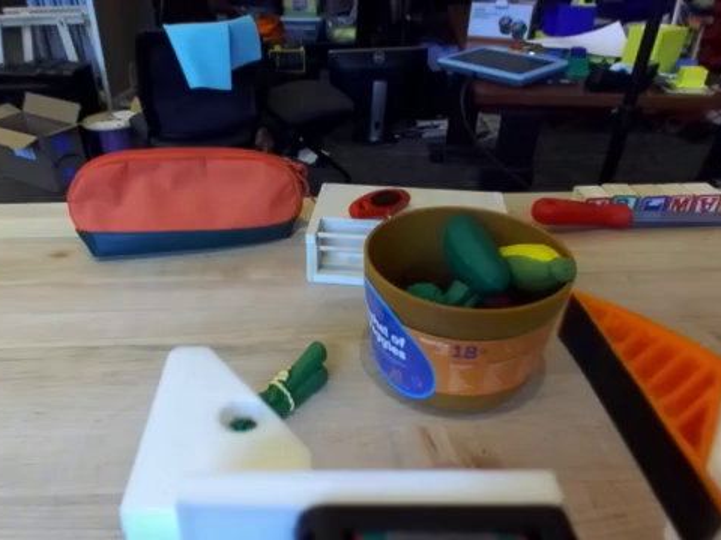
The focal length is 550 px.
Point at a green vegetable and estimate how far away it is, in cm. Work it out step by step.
Location: (476, 264)
Edge pixels: (452, 269), (495, 243)
Span in pixels = √((495 - 452)² + (269 - 243)²) = 50 px
Actual span ≈ 3.3 cm
Depth = focal length · actual span / span in pixels = 550 · 3.3 / 50 = 36.3 cm
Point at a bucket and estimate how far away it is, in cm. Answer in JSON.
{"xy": [457, 354], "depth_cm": 33.8}
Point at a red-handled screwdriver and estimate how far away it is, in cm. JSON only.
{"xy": [553, 210], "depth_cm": 57.6}
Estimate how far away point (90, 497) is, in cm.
33.2
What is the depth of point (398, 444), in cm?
36.1
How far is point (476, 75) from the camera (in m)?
1.52
